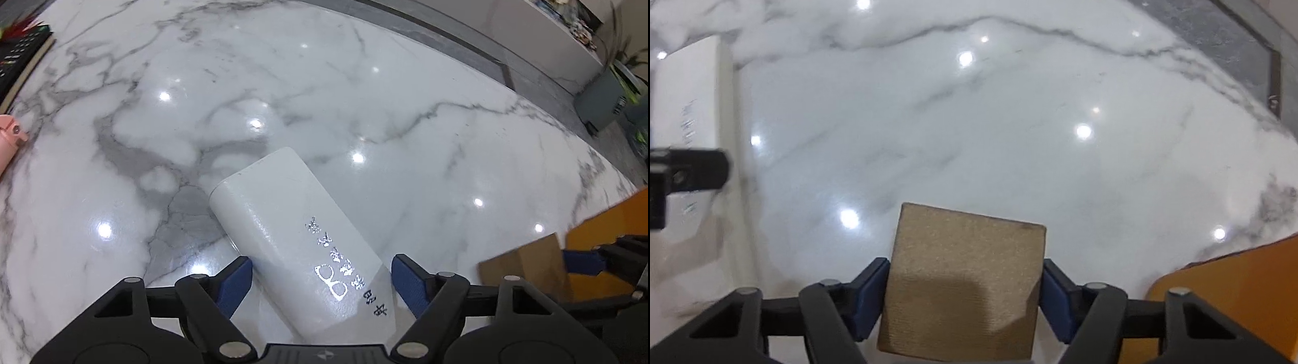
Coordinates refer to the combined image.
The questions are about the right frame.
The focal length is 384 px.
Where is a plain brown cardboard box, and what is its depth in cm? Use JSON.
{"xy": [966, 282], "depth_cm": 11.7}
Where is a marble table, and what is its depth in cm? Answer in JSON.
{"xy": [971, 99], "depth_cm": 21.0}
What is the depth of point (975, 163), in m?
0.197
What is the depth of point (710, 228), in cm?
14.1
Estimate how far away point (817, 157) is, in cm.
18.9
